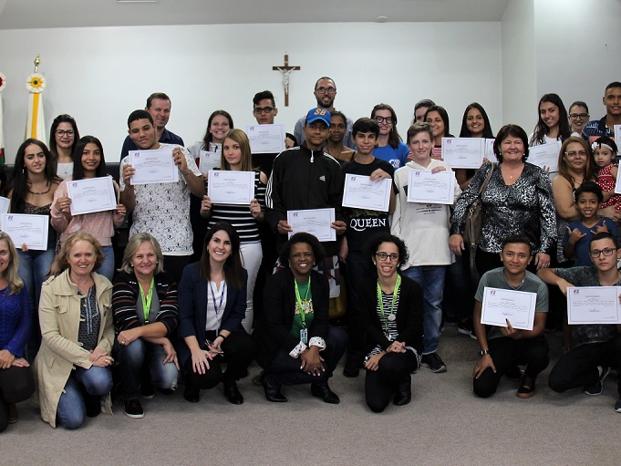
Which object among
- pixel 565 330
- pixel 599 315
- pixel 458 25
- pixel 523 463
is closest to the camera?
pixel 523 463

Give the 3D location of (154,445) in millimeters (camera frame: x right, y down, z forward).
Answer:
(-752, 1024, 3489)

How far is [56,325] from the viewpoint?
12.6ft

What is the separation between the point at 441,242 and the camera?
4.58 meters

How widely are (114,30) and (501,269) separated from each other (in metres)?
6.45

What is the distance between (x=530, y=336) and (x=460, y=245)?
2.32ft

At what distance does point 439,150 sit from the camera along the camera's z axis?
524cm

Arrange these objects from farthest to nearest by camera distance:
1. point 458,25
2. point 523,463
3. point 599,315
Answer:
point 458,25, point 599,315, point 523,463

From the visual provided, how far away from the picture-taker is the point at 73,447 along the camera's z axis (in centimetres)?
347

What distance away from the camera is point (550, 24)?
25.1 feet

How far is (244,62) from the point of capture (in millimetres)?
8943

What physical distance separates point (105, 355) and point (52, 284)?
47 cm

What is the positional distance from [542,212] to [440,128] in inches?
48.1

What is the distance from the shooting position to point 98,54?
893 cm

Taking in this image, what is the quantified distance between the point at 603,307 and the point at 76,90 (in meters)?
7.09

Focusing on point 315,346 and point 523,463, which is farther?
point 315,346

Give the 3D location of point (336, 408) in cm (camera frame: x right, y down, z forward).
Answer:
(14, 97, 401)

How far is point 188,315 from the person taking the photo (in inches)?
161

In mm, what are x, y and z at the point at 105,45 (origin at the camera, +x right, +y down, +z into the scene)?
(-2528, -2315, 8923)

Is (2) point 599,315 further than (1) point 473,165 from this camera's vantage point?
No

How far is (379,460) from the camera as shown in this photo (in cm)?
327

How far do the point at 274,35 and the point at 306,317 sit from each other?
18.2 ft

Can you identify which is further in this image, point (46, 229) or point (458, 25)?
point (458, 25)
